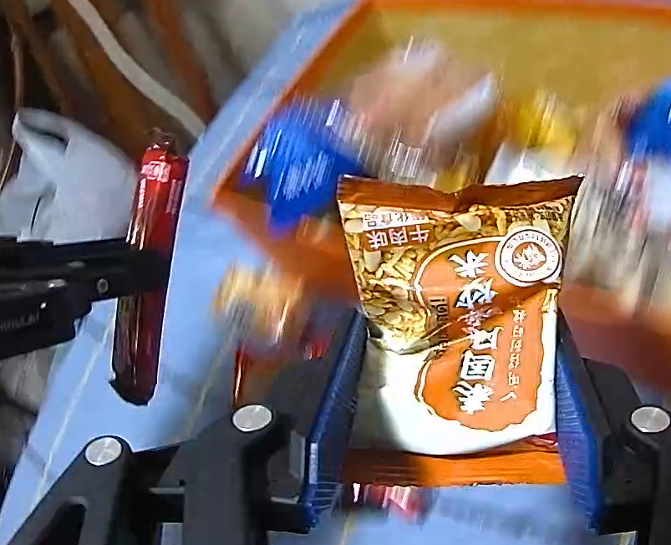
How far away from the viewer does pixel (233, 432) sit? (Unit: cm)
7.9 centimetres
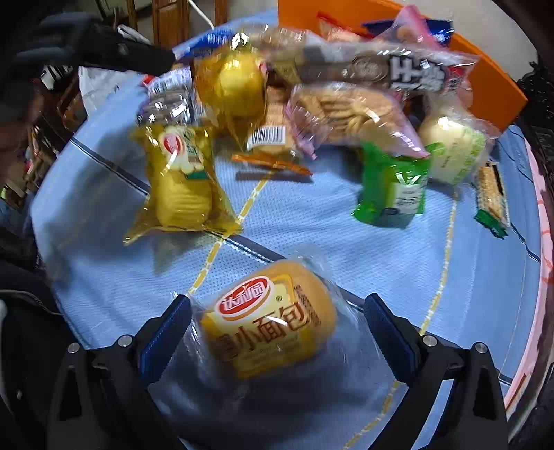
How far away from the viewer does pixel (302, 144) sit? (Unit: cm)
12.0 centimetres
